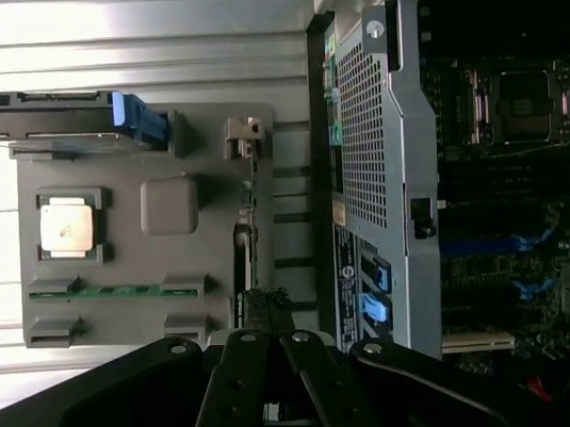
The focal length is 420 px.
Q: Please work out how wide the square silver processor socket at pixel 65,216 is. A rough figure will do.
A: 4 cm.
